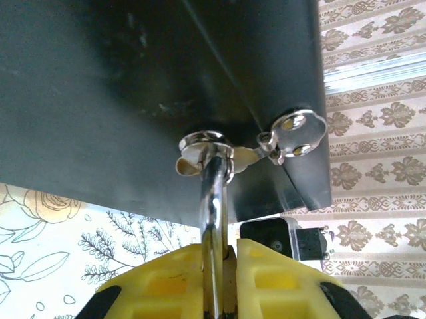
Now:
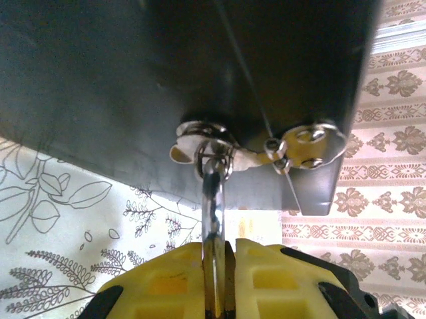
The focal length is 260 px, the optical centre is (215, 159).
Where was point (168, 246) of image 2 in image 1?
hidden
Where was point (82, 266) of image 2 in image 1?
out of view
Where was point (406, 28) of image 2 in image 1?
[394, 63]
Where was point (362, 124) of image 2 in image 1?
[359, 156]
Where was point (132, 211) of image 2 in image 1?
[91, 274]
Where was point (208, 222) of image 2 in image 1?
moved
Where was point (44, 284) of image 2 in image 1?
out of view
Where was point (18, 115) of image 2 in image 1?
out of view
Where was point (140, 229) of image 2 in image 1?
hidden
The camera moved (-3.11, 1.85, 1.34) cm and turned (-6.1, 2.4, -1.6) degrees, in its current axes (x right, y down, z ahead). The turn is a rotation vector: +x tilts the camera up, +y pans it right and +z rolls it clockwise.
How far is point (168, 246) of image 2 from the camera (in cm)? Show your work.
Same point in image 1: hidden, so can't triangulate
Depth ~ 14.5 cm
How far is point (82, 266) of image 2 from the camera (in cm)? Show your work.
Same point in image 1: out of view, so can't triangulate
Depth ~ 9.1 cm
